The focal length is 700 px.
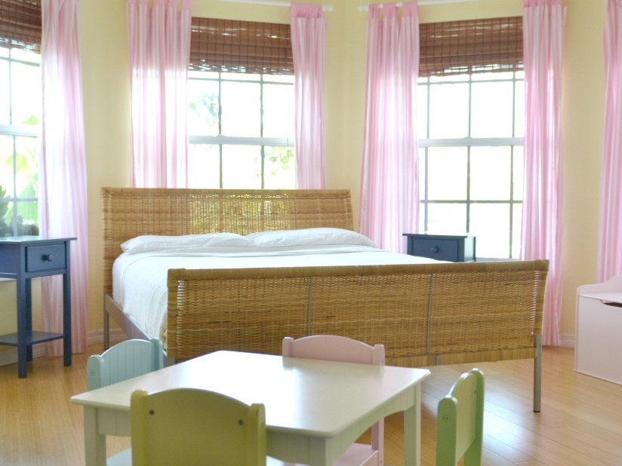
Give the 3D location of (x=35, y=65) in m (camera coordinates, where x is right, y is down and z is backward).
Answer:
(-1.97, -1.20, -5.09)

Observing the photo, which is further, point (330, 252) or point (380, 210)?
point (380, 210)

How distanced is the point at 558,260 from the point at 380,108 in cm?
183

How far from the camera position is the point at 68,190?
16.2ft

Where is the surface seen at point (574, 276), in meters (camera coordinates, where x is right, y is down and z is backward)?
(2.03, 0.33, -5.36)

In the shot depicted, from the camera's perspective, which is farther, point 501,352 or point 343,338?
point 501,352

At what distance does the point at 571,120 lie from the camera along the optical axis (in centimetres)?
534

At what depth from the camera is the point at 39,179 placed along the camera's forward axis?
16.0 feet

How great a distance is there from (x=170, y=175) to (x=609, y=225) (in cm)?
324

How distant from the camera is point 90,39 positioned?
5263mm

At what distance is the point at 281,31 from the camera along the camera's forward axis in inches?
228

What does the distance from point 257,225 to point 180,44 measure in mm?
1498

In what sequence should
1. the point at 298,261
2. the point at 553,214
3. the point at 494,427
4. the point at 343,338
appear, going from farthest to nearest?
the point at 553,214
the point at 298,261
the point at 494,427
the point at 343,338

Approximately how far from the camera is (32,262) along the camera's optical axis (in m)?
4.45

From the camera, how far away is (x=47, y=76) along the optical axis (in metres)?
4.87

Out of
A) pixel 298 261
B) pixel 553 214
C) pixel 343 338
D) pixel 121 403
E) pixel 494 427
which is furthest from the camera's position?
pixel 553 214

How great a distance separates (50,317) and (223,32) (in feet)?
8.40

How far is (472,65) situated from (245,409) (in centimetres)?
471

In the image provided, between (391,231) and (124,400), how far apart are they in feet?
13.6

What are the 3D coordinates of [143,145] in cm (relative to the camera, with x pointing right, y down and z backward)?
(-125, -65, -529)

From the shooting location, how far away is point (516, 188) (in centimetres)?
564

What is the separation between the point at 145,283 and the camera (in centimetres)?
363

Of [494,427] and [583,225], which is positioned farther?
[583,225]
